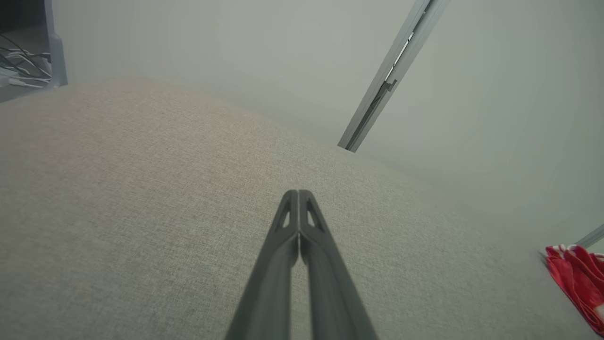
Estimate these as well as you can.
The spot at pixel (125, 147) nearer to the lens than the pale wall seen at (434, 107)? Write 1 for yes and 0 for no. 1
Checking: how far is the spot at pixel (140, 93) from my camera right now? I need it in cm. 34.1cm
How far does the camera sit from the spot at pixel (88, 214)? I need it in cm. 16.9cm
